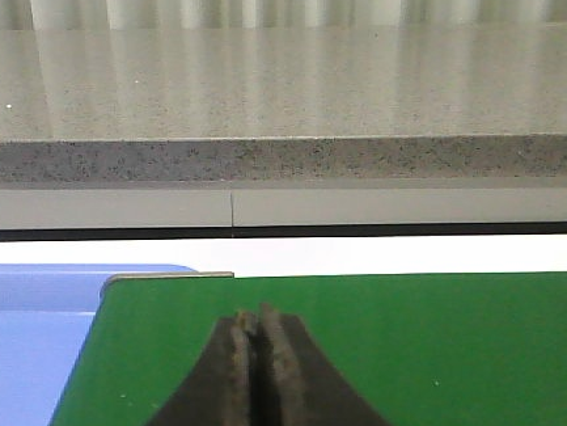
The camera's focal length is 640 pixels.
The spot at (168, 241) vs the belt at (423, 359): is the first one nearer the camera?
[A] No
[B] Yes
A
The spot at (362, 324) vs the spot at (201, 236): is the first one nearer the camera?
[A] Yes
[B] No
A
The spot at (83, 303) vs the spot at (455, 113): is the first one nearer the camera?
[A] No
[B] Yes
B
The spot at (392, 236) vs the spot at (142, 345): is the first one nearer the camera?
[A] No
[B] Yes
A
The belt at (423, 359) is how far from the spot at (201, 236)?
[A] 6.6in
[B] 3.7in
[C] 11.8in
C
